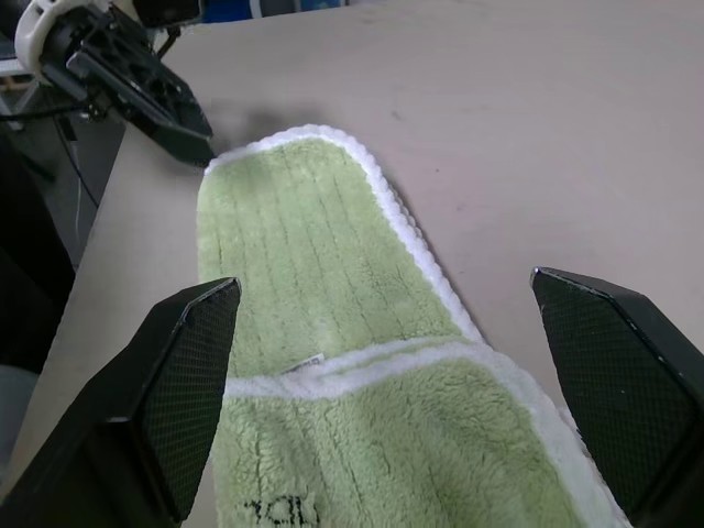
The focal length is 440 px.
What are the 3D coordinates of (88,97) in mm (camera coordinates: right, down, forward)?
(-141, -91, 235)

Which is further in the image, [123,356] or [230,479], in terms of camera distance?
[230,479]

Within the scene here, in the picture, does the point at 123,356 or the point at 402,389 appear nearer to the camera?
the point at 123,356

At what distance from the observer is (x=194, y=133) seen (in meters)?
0.263

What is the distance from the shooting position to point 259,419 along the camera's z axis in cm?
16.2

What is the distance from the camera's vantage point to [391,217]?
23.8 cm

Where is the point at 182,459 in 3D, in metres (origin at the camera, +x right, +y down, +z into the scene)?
(-0.026, 0.031, 0.068)

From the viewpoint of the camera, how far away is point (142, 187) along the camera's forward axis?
0.282m

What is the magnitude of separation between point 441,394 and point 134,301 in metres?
0.156

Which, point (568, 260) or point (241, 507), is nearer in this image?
point (241, 507)

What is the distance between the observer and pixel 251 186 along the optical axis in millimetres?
269

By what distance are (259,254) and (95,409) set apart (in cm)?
17.4

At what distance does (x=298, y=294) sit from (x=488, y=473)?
0.111m

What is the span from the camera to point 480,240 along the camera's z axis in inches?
8.95

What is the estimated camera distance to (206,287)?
92 millimetres

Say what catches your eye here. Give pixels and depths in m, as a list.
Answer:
- towel [319,286]: 0.210 m

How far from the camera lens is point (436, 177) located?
0.268 meters

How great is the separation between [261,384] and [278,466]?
36mm
